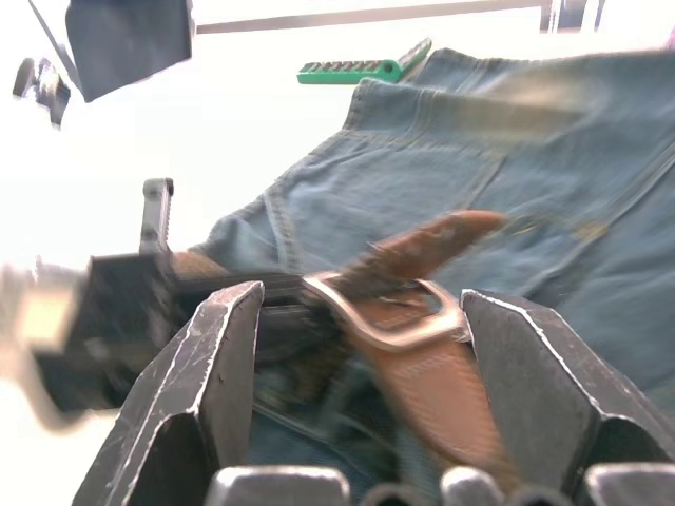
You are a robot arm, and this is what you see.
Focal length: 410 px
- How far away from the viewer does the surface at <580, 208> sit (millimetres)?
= 237
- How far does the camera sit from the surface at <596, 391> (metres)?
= 0.063
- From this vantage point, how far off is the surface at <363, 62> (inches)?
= 19.0
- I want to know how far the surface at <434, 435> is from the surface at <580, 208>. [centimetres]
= 18.5
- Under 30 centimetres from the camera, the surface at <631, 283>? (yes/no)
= yes
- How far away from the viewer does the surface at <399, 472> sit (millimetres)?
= 140
